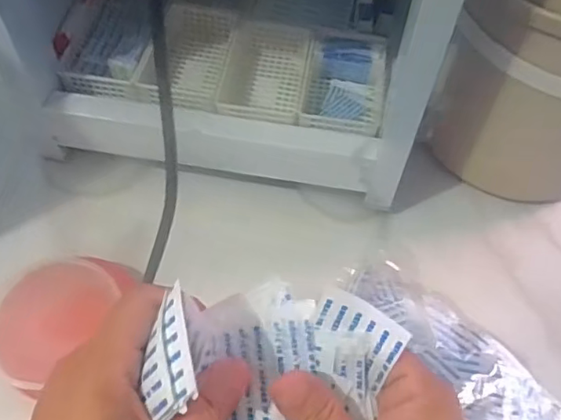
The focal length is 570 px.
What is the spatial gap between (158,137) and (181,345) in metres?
0.336

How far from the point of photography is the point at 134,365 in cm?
25.6

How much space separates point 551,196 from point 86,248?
0.472 m

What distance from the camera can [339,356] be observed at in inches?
11.33

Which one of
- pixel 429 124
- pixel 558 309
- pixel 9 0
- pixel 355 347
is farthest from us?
pixel 429 124

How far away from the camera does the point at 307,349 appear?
0.288 meters

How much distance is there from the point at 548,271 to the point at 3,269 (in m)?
0.508

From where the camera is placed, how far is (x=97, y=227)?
22.01 inches

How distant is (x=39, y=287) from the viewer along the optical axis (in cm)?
49.3

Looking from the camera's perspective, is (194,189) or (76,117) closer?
(76,117)

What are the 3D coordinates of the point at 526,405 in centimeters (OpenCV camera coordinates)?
(20.0, 15.9, 45.8)

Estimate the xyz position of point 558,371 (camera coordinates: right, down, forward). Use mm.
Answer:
(244, 142, 495)

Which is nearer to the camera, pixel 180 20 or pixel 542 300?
pixel 542 300

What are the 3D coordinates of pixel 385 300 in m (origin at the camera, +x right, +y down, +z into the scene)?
(0.094, 0.081, 0.505)

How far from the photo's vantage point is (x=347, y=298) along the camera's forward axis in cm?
28.4

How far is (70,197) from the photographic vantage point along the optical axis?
58.8cm

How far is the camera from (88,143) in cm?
54.8

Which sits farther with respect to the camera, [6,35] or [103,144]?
[103,144]

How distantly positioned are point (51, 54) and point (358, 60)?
0.290 metres

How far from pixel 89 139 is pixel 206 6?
0.621ft

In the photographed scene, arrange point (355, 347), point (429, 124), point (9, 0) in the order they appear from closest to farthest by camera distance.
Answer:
point (355, 347) < point (9, 0) < point (429, 124)

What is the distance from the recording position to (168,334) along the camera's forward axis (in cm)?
24.6

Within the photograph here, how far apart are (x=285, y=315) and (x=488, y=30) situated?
313 mm
